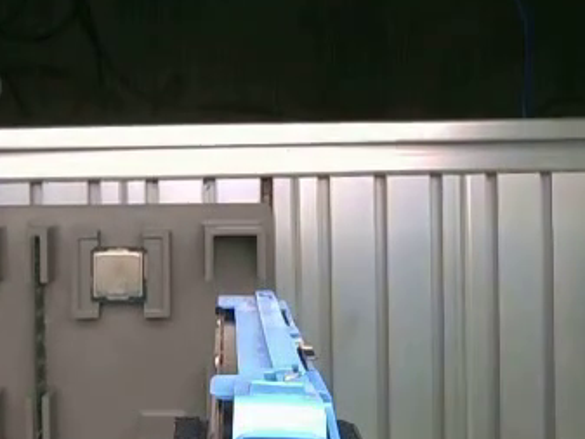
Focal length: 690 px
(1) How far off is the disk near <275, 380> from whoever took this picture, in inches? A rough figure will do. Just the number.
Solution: 6
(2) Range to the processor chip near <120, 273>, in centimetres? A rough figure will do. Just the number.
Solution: 45
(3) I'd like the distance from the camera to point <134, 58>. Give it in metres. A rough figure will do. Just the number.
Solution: 1.27
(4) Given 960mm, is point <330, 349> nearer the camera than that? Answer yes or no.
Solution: Yes.
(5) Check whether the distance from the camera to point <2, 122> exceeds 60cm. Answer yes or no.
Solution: Yes.
